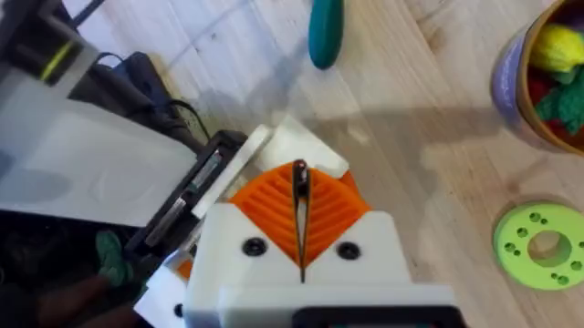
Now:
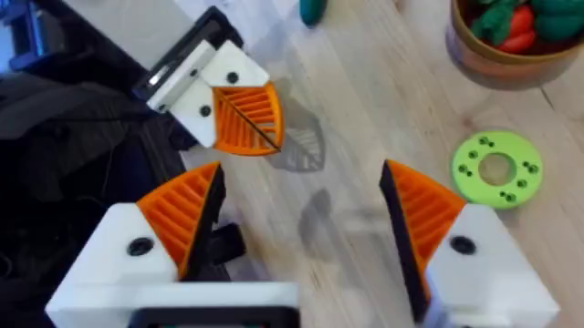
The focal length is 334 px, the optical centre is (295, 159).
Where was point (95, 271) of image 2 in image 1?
on the gripper
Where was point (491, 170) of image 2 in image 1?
[540, 246]
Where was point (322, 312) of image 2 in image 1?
out of view
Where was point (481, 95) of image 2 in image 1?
[530, 156]
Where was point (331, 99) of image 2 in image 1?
[353, 158]
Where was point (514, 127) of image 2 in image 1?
[567, 194]
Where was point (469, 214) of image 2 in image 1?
on the gripper
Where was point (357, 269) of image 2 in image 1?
out of view
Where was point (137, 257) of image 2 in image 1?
on the gripper
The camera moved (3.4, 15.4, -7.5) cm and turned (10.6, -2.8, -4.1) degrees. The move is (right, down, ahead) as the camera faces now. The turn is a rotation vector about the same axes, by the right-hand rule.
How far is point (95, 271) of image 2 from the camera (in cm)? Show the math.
In image 1: it moves with the camera, so can't triangulate
Estimated depth ≈ 10.5 cm
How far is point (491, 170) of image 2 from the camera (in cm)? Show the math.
In image 1: (540, 246)
Lens distortion: small
With the camera's turn undone = (540, 246) rotated by (-10.6, 2.8, 4.1) degrees = (576, 342)
Shift in y = 342 - 170 = 172 px
Pixels from centre = 342 - 159 = 183 px
Depth = (focal length * move down - pixels from centre * move ahead) / shift = (334 * 15.4 - 183 * (-7.5)) / 172 = (5143.6 - (-1372.5)) / 172 = 6516.1 / 172 = 37.9 cm
